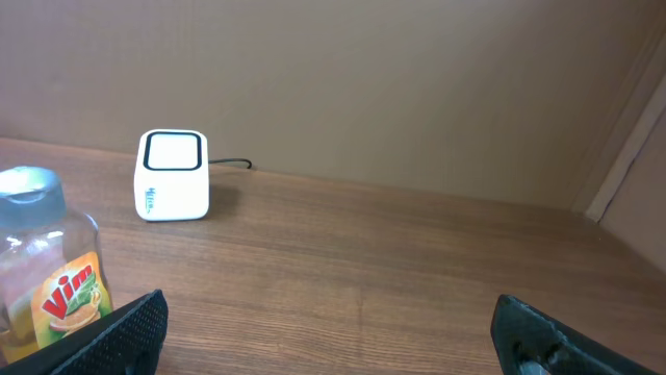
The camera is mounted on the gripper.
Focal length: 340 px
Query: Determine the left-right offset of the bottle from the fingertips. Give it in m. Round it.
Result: 0.16 meters to the left.
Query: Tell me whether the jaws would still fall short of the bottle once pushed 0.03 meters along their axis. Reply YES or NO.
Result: YES.
